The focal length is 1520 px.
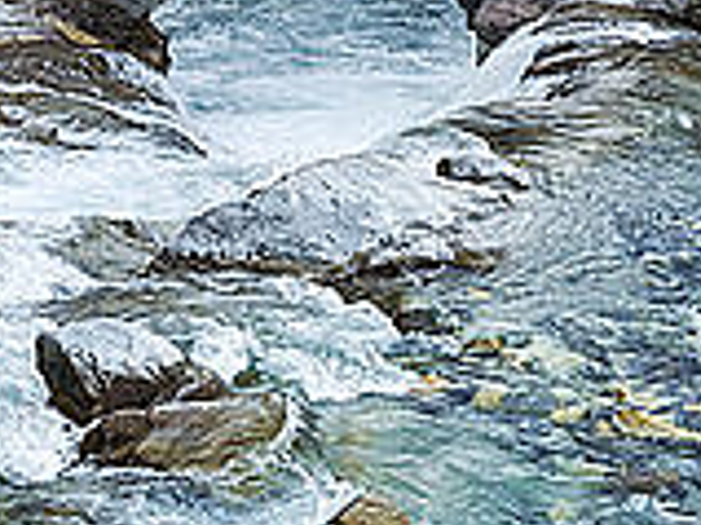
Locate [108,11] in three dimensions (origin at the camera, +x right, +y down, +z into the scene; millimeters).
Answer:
(-2722, -2821, 16779)

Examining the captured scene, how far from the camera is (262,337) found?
9.04 metres

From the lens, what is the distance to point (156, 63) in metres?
16.6

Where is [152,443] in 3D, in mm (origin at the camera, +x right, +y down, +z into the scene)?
(-1001, 906, 7617)

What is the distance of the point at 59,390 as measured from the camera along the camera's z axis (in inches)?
317

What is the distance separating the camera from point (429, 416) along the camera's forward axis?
8.19 meters

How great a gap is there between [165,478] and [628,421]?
243cm

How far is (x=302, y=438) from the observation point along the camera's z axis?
7847 millimetres

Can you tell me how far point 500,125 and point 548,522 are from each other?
23.3 ft

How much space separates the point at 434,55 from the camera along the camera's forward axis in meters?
18.7

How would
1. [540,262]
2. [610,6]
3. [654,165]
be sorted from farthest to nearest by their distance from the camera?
[610,6] > [654,165] > [540,262]

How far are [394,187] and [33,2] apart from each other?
6.70 metres

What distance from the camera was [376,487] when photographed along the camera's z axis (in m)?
7.43

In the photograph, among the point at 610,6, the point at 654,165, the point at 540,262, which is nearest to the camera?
the point at 540,262

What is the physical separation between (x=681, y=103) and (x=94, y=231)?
6.17 metres

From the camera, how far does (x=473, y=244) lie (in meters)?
10.6

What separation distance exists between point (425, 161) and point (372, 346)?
313 centimetres

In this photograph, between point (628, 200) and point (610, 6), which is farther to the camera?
point (610, 6)

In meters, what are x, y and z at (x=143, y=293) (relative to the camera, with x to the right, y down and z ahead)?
(-1.34, 0.20, 9.75)

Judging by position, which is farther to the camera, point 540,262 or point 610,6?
point 610,6

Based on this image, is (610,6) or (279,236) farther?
(610,6)

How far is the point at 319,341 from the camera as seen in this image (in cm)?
907

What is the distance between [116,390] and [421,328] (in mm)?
2132
